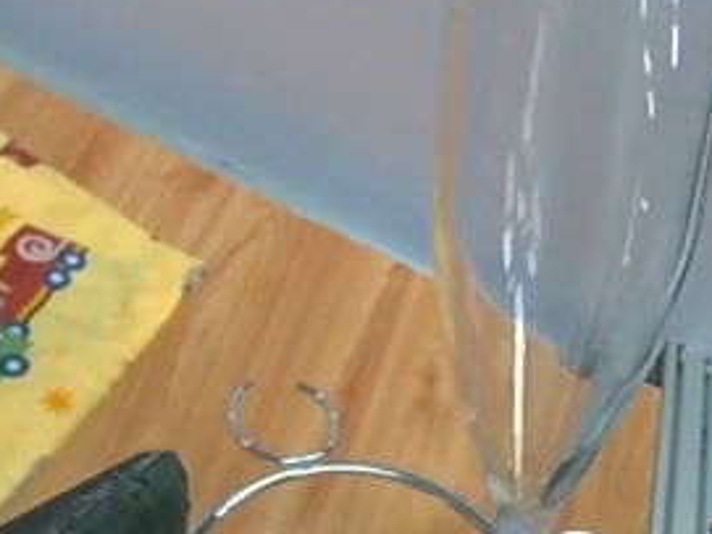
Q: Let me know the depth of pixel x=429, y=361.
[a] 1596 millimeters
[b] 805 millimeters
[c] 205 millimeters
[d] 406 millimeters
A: b
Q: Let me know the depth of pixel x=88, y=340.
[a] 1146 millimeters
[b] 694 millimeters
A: b
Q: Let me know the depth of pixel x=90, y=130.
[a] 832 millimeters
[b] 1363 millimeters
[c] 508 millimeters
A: a
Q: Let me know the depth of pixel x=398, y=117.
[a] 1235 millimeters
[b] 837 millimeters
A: b
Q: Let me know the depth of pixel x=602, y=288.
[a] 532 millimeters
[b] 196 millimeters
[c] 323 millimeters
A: b
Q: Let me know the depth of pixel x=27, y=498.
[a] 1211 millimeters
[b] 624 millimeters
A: b
